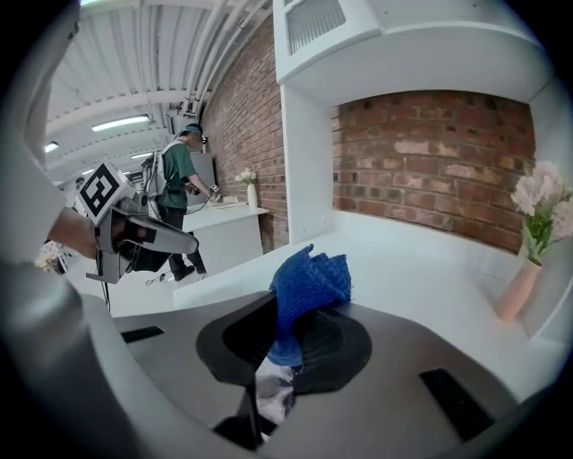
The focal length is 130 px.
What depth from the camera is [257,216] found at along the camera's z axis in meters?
0.999

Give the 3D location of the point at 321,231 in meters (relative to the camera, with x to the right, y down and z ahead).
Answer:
(0.134, 0.033, 0.540)

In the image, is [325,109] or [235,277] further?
[325,109]

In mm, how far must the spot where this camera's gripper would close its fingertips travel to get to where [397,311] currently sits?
238

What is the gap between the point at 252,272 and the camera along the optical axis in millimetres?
321

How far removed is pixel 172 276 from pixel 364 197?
2.163 meters

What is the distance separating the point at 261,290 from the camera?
0.266m

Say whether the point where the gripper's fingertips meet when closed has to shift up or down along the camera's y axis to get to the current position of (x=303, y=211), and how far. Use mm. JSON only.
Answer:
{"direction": "up", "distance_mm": 95}

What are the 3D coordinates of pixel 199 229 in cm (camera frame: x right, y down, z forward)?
(-55.2, 3.3, 75.1)

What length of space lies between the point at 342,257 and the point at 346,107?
0.650 meters

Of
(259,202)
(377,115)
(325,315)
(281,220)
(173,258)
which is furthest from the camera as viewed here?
(173,258)

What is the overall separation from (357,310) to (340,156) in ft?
2.024

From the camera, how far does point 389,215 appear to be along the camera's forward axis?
451 millimetres

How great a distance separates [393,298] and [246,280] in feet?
1.039

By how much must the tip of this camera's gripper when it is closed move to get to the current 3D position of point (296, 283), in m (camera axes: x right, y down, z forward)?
(0.012, -0.017, -0.029)

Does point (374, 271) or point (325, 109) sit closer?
point (374, 271)

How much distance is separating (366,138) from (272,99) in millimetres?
721

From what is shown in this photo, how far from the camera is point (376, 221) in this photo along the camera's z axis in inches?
16.97

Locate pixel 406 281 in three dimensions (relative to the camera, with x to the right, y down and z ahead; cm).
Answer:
(26.9, 13.3, 23.8)

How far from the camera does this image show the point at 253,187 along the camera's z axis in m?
1.085

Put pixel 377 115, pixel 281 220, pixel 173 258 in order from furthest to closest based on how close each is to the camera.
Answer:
pixel 173 258, pixel 281 220, pixel 377 115

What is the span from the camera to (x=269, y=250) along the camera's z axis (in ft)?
4.144

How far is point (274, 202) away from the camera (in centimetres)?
100.9

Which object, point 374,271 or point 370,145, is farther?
point 370,145

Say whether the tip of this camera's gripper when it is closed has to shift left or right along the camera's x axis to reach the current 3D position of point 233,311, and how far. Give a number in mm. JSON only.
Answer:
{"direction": "left", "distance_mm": 24}

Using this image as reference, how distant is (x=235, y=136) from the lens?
1247mm

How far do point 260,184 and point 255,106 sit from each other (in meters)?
0.655
